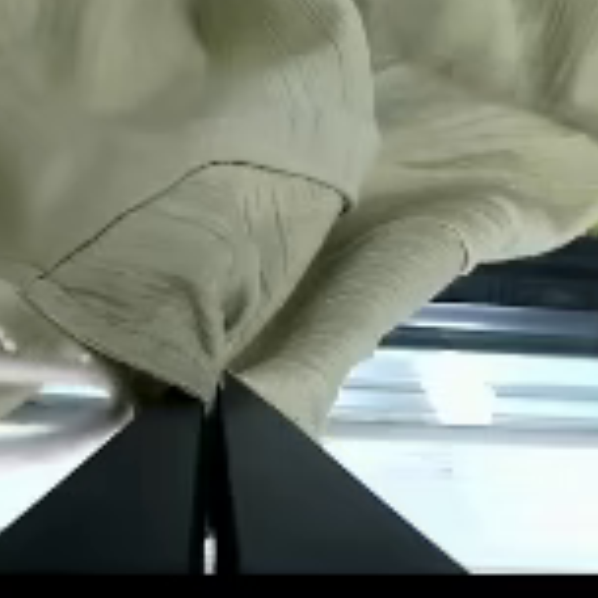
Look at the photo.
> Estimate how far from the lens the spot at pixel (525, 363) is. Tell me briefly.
The camera is separated from the spot at pixel (525, 363) by 43.2 centimeters.
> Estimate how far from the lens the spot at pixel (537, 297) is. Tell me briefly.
The camera is separated from the spot at pixel (537, 297) by 41.7 centimeters.
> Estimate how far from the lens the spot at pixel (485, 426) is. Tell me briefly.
The camera is separated from the spot at pixel (485, 426) by 44.3 centimeters.
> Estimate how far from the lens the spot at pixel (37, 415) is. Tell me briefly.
The camera is separated from the spot at pixel (37, 415) by 42.3 centimeters.
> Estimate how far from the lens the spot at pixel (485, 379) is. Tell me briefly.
The camera is separated from the spot at pixel (485, 379) by 43.3 centimeters.
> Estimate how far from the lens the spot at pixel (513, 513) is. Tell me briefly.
The camera is separated from the spot at pixel (513, 513) by 46.2 centimeters.
